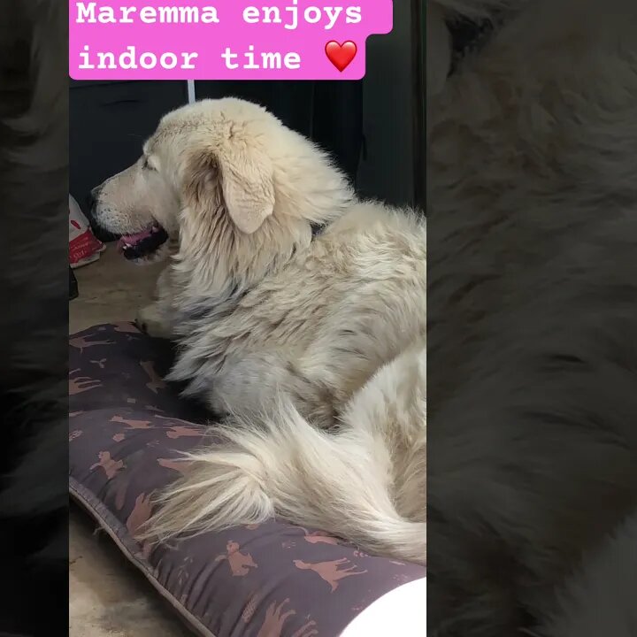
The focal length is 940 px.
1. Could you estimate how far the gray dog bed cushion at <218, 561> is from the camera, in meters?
0.987 m.
